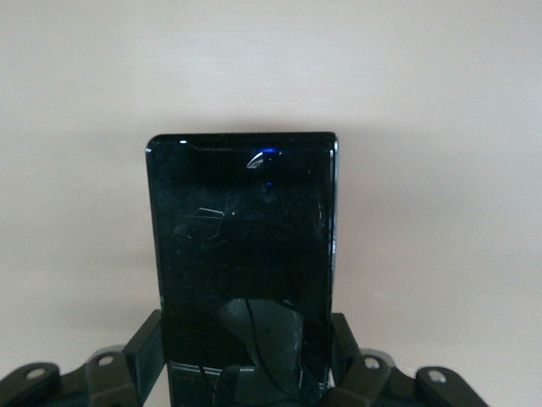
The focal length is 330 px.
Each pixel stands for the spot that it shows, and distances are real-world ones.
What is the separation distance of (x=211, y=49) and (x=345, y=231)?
160 millimetres

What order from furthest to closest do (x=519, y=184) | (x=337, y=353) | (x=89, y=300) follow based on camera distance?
1. (x=89, y=300)
2. (x=519, y=184)
3. (x=337, y=353)

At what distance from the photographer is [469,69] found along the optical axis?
0.22 m

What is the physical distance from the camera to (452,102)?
22.5cm

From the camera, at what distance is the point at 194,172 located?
12.8cm

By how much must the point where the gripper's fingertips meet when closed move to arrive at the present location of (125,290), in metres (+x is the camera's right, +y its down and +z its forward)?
(-0.108, 0.009, 0.099)

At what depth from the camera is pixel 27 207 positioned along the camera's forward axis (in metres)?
0.24

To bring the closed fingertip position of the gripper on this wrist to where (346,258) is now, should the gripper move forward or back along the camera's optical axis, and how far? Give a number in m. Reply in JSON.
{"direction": "forward", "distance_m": 0.092}

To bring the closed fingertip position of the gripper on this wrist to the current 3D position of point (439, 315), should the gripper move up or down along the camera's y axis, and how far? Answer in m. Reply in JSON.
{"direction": "down", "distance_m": 0.032}

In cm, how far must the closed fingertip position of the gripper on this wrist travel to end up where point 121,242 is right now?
14.1

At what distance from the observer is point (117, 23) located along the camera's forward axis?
21.0cm

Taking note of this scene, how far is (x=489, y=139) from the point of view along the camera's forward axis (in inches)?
9.11

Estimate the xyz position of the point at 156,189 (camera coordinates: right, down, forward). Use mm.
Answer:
(-47, -6, 132)

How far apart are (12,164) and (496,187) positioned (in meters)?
0.35

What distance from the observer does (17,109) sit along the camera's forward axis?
22.5cm

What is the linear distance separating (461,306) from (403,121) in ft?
0.53

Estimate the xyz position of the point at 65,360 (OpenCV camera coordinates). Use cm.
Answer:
(-18.0, 13.5, 28.1)

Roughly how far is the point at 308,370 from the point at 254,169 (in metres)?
0.09

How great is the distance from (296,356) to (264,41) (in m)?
0.19

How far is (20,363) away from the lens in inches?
11.10

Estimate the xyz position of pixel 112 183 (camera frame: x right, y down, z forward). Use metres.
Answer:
(-0.118, -0.016, 0.239)

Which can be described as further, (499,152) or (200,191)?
(499,152)

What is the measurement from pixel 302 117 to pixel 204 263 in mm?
132

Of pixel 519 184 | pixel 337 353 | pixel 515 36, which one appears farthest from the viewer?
pixel 519 184

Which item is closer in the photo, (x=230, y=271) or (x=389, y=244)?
(x=230, y=271)

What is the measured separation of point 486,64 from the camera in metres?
0.22

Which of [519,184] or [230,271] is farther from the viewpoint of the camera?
[519,184]
